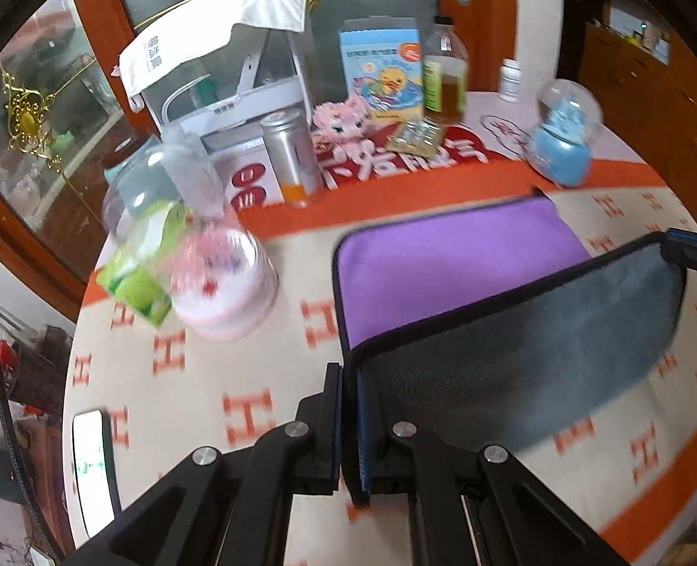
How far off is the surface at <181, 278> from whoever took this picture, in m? 0.213 m, roughly.
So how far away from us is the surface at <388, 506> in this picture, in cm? That's 16.5 cm.
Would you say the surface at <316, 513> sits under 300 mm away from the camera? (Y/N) Y
